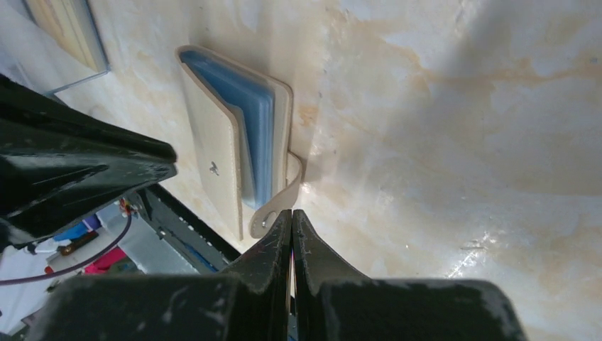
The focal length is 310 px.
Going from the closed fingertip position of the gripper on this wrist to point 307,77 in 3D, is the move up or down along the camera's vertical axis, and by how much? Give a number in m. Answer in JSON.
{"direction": "up", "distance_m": 0.065}

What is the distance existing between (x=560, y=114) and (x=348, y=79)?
74mm

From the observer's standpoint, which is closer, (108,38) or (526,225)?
(526,225)

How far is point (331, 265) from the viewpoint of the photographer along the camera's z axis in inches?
3.21

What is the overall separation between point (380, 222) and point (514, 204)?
0.07 metres

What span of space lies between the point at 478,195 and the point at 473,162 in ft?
0.05

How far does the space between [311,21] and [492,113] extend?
0.08m

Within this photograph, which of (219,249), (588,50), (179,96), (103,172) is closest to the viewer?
(588,50)

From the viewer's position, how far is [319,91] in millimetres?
144

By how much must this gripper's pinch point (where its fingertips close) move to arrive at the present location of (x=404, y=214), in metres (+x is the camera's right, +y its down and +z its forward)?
(0.055, 0.001, 0.003)

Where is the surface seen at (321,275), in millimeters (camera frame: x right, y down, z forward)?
(5, 25, 74)

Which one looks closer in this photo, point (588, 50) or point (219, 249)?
point (588, 50)

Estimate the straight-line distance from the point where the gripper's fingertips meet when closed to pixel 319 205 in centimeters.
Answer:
4.6

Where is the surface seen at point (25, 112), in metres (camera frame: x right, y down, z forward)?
(-0.126, -0.027, 0.138)

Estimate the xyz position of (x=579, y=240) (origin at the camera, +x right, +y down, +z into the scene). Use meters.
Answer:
(0.098, 0.024, 0.107)

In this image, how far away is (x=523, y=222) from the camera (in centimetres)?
11.6

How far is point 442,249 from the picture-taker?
148 mm

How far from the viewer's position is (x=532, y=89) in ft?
0.30

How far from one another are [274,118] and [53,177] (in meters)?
0.12

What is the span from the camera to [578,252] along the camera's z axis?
10.9 cm

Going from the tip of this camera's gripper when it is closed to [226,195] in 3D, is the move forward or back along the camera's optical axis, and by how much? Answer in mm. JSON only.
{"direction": "forward", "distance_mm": 41}

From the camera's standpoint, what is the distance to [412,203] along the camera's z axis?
5.71 inches

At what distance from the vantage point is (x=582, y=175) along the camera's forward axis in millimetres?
96

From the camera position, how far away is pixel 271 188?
19.6cm

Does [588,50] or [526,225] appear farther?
[526,225]

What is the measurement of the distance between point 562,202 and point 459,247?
0.05 metres

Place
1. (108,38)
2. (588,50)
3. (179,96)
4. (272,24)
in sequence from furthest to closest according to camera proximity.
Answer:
(108,38)
(179,96)
(272,24)
(588,50)
